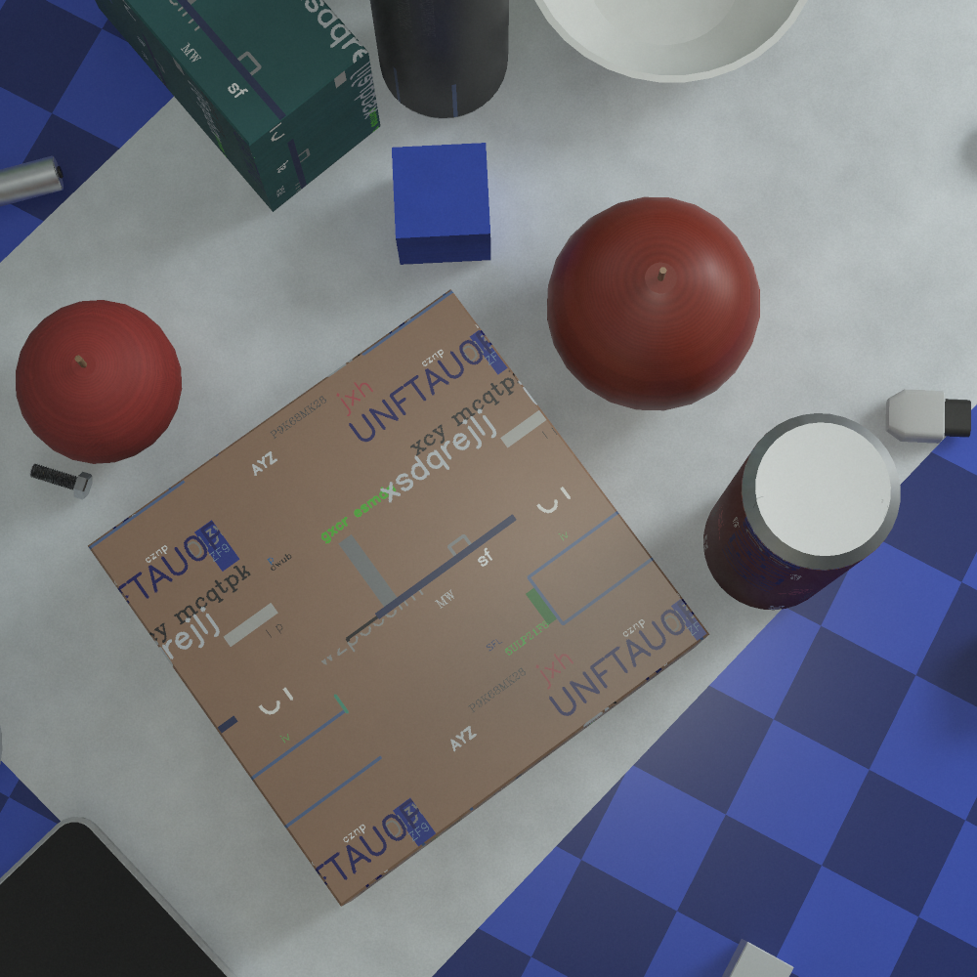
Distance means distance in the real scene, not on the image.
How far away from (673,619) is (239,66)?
260mm

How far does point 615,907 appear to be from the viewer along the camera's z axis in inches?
30.46

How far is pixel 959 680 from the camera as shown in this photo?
788mm

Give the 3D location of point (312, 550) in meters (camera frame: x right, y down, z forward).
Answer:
(-0.065, 0.023, 0.738)

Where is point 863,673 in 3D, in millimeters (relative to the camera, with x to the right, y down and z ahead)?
(148, 73, 788)

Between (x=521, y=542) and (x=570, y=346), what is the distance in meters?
0.08

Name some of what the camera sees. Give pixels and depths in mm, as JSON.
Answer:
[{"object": "block", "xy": [442, 203], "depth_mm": 782}, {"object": "box", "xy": [398, 596], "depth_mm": 735}]

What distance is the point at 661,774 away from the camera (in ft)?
2.57

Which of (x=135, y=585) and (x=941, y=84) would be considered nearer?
(x=135, y=585)

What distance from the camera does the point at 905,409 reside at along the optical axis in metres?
0.79

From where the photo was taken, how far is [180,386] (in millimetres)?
777

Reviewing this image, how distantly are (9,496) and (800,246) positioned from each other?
33.5 centimetres

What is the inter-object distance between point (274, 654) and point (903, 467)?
0.864 ft

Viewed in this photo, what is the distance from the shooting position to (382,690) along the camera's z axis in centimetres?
73.0

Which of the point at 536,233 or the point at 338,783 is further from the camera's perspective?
the point at 536,233

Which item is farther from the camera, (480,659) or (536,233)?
(536,233)

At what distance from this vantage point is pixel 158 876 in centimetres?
77.6

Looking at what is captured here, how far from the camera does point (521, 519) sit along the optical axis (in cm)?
74.0
